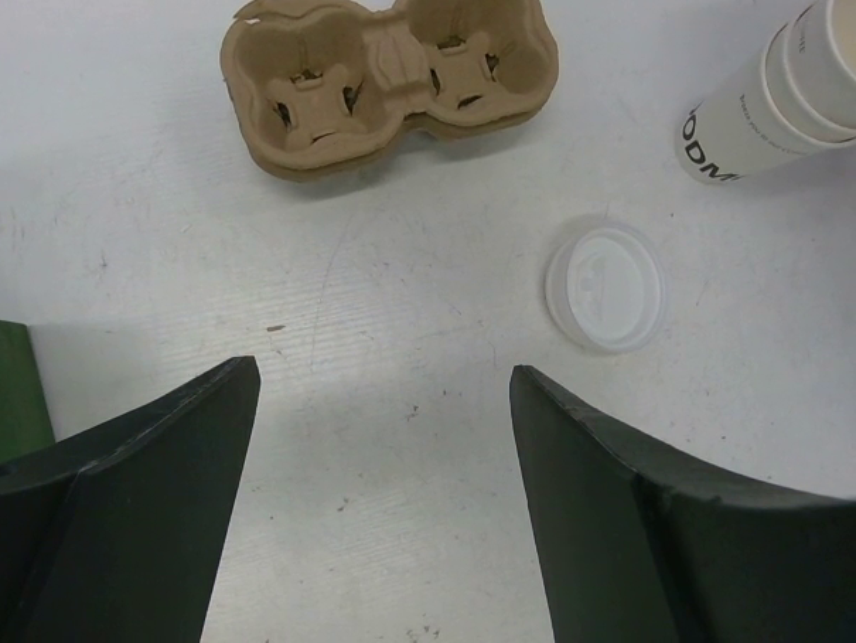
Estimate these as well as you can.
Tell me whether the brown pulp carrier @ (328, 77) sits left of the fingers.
Yes.
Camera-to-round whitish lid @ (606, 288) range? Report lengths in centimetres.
41.4
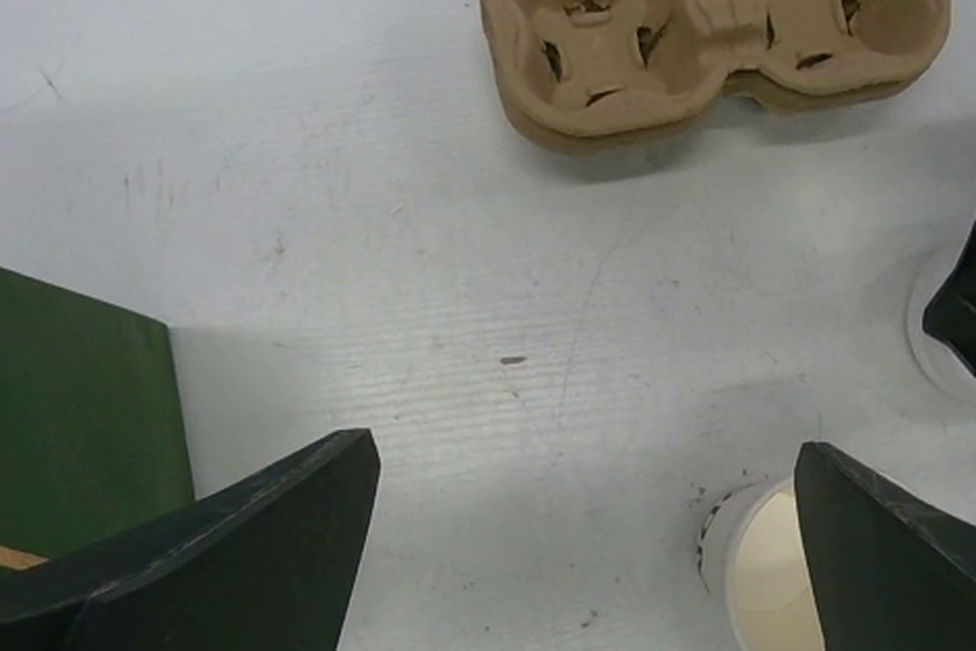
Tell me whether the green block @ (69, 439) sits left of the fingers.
Yes.
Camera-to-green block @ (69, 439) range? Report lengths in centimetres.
26.6
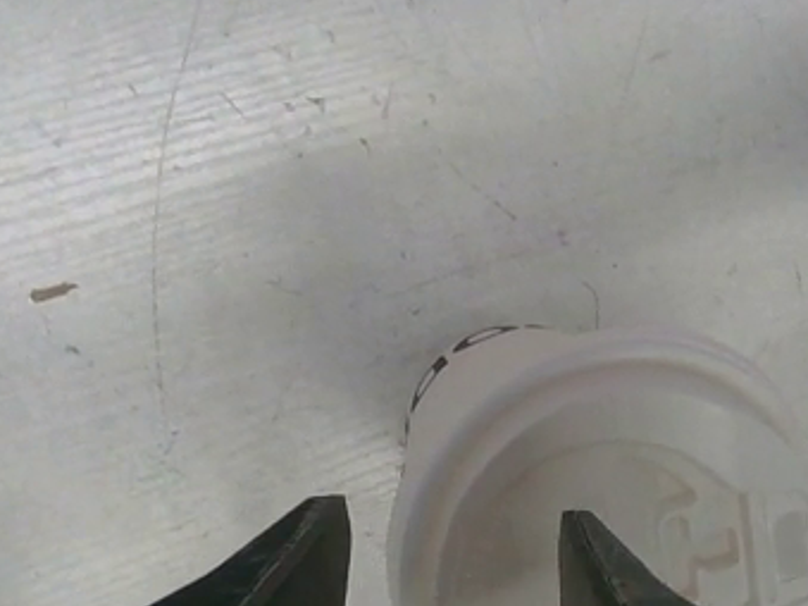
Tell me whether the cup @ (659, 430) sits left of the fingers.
No.
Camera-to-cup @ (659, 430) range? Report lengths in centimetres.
17.2
